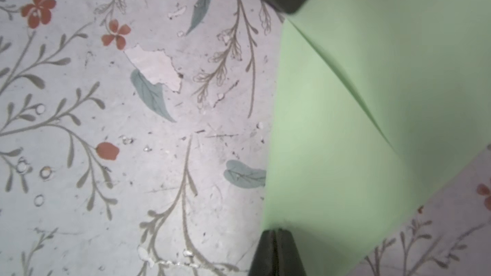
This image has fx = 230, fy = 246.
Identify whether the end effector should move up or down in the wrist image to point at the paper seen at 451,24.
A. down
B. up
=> B. up
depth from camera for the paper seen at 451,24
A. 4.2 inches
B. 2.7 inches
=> A. 4.2 inches
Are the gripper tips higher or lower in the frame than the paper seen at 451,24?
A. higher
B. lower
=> B. lower
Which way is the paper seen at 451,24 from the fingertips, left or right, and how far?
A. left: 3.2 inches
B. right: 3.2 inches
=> B. right: 3.2 inches
